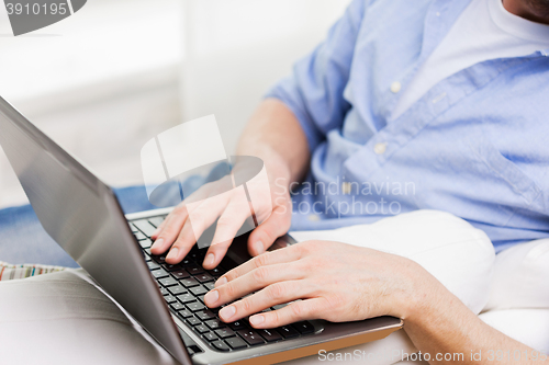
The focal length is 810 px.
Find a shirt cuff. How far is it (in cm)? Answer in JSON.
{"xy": [298, 110], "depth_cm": 145.4}
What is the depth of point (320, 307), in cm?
87.8
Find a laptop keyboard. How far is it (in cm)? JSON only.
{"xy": [193, 293], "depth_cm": 93.1}
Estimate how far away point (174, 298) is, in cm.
91.5
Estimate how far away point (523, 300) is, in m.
1.064
